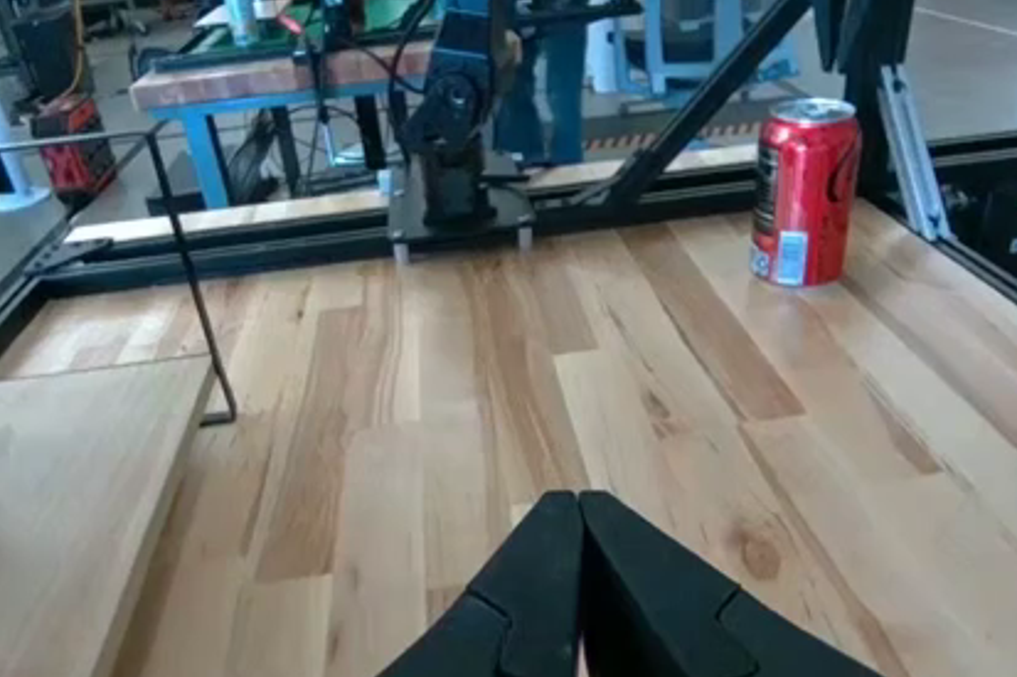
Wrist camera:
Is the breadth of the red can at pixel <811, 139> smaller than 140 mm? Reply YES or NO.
YES

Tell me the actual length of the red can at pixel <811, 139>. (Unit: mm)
It's about 124 mm long.

